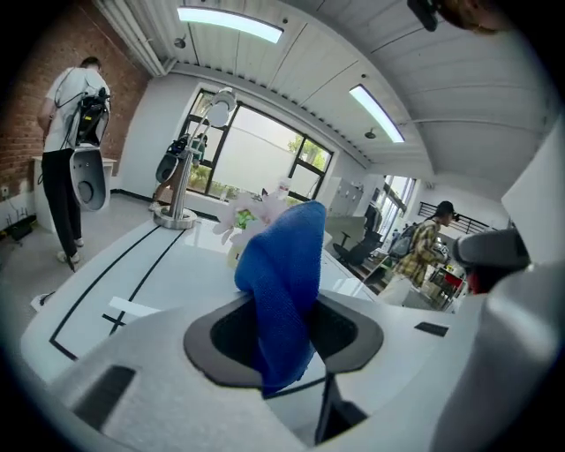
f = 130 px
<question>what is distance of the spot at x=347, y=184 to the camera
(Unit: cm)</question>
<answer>Estimated at 292.0 cm.</answer>
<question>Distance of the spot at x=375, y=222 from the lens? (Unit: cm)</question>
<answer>Approximately 371.6 cm.</answer>
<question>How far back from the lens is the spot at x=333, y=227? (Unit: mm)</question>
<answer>The camera is 2876 mm from the spot at x=333, y=227.</answer>
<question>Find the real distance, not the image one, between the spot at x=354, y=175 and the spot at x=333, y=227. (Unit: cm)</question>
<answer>About 182.4 cm, straight-line.</answer>
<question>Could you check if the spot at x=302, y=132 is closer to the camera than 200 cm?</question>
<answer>no</answer>
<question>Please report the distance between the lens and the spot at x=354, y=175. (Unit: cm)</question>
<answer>The spot at x=354, y=175 sits about 342.2 cm away.</answer>
